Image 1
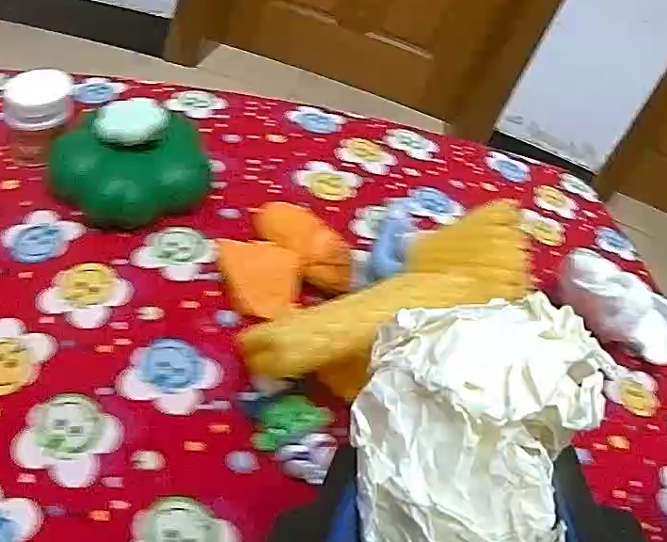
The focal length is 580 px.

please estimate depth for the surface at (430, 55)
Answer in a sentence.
The z-distance from the camera to the surface at (430, 55) is 1.680 m.

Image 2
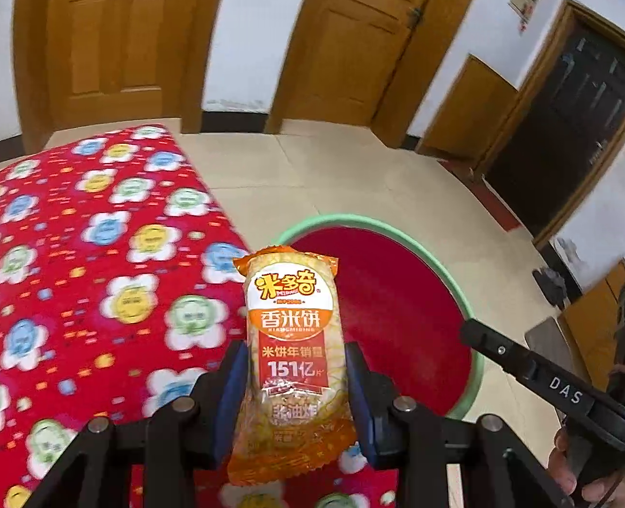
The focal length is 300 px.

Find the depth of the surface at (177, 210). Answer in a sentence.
The distance between the lens and the surface at (177, 210) is 0.222 m.

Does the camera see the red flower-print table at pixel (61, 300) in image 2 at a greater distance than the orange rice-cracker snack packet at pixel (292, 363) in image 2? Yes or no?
yes

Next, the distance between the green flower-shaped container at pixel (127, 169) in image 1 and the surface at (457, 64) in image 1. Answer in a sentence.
Taking depth into account, the green flower-shaped container at pixel (127, 169) in image 1 and the surface at (457, 64) in image 1 are 1.580 m apart.

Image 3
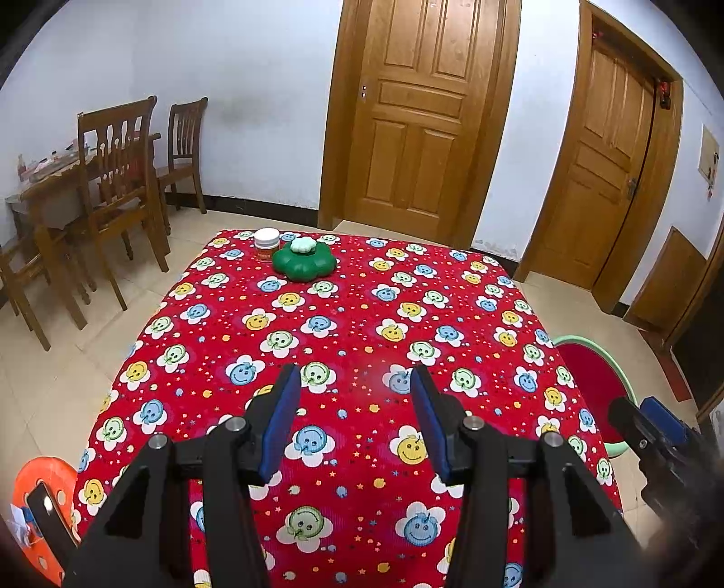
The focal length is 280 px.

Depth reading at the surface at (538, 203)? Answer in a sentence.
The surface at (538, 203) has a depth from the camera of 1.305 m.

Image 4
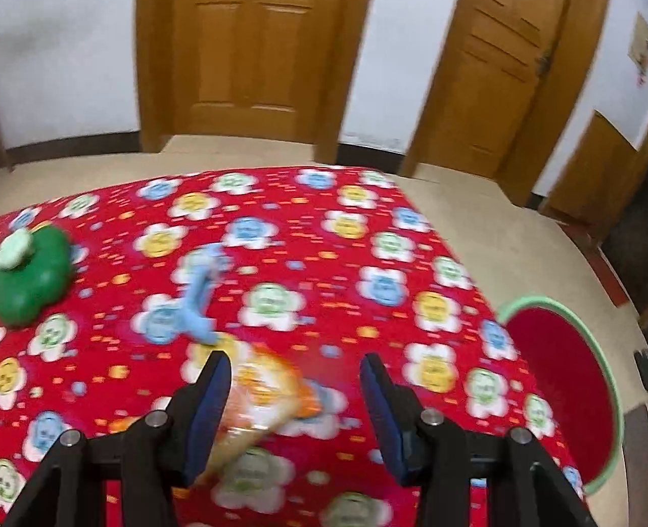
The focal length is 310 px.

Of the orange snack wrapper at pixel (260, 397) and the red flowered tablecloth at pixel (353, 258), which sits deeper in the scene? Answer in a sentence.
Seen from the camera, of the orange snack wrapper at pixel (260, 397) and the red flowered tablecloth at pixel (353, 258) the further one is the red flowered tablecloth.

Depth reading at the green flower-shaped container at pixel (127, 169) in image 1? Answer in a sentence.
The image puts the green flower-shaped container at pixel (127, 169) in image 1 at a depth of 0.283 m.

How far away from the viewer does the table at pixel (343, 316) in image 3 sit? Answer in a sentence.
The table at pixel (343, 316) in image 3 lies at roughly 0.339 m from the camera.

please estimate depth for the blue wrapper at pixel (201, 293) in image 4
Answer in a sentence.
Seen from the camera, the blue wrapper at pixel (201, 293) in image 4 lies at a depth of 0.185 m.

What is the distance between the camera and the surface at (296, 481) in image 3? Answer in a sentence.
The camera is separated from the surface at (296, 481) in image 3 by 0.180 m.

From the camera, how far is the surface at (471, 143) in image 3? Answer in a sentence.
From the lens, the surface at (471, 143) in image 3 is about 1.397 m away.

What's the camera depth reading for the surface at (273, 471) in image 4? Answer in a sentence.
Measured from the camera, the surface at (273, 471) in image 4 is 0.130 m away.

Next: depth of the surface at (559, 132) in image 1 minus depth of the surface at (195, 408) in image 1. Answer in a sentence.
Subtracting the depth of the surface at (195, 408) in image 1 from that of the surface at (559, 132) in image 1 gives 1.328 m.

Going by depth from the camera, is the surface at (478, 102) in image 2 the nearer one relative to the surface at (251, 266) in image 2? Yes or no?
no

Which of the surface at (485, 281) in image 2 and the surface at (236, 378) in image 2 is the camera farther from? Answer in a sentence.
Looking at the surface at (485, 281) in image 2 and the surface at (236, 378) in image 2, the one further back is the surface at (485, 281) in image 2.

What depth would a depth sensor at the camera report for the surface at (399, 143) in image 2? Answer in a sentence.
From where the picture was taken, the surface at (399, 143) in image 2 is about 1.915 m away.

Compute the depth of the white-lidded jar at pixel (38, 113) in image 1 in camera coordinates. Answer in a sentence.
The estimated depth of the white-lidded jar at pixel (38, 113) in image 1 from the camera is 0.280 m.

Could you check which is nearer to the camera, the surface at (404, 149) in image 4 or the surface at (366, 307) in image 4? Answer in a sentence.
Between the surface at (404, 149) in image 4 and the surface at (366, 307) in image 4, the one closer to the camera is the surface at (366, 307) in image 4.

